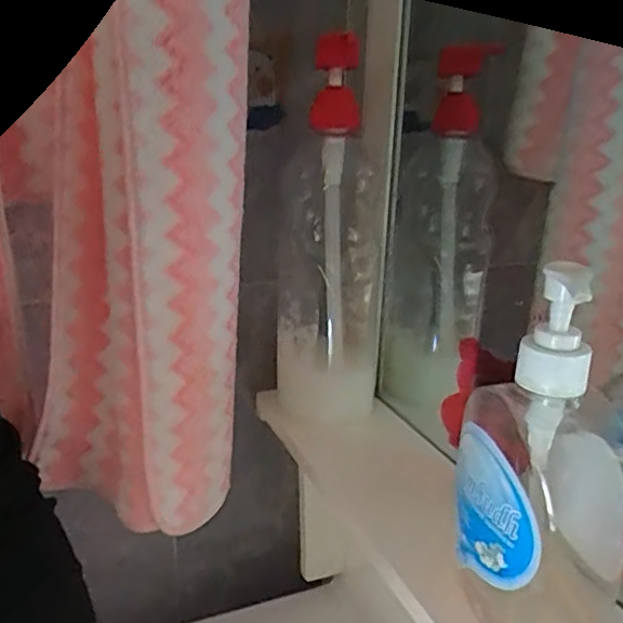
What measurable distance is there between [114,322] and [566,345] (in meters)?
0.26

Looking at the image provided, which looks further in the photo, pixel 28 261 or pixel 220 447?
pixel 220 447

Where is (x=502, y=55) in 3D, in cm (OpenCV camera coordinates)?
(17.6, -23.6, 58.1)

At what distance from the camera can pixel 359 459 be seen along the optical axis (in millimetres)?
463

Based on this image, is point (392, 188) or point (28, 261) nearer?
point (28, 261)

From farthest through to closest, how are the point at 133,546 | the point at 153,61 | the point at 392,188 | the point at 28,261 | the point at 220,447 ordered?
the point at 133,546, the point at 392,188, the point at 220,447, the point at 28,261, the point at 153,61

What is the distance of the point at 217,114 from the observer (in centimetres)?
36.6

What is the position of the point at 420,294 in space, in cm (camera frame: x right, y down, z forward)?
(9.3, -1.4, 54.0)

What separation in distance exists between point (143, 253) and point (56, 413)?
0.13 m

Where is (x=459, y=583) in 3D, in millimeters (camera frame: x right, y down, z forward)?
(77, 143, 330)

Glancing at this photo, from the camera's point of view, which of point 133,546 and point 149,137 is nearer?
point 149,137

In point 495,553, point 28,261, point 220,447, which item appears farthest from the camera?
point 220,447

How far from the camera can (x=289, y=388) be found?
50.9cm

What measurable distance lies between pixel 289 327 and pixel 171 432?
13.1cm

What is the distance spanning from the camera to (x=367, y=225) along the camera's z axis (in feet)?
1.61

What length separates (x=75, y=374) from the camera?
0.41 m

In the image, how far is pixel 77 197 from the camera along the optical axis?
373 mm

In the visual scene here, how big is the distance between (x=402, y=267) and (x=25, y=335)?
29.9 cm

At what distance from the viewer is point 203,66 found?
346mm

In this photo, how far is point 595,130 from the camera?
47.8 cm

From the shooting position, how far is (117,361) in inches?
15.57

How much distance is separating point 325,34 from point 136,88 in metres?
0.17

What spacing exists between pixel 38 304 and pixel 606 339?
0.45 meters
